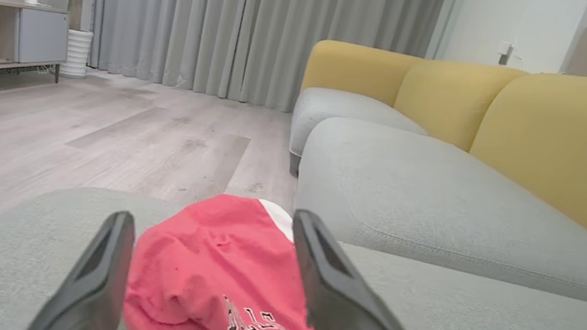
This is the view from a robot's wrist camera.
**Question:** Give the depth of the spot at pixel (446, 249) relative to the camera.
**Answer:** About 67.5 centimeters.

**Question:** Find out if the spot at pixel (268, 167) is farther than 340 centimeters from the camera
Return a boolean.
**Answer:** False

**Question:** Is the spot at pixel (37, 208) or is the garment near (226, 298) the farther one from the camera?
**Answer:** The spot at pixel (37, 208).

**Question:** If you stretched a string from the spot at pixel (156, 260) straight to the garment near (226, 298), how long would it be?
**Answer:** About 5.1 centimeters.

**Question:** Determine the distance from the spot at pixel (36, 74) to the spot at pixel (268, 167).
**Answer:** About 202.6 centimeters.

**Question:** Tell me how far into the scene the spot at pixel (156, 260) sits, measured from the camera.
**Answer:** About 24.3 centimeters.

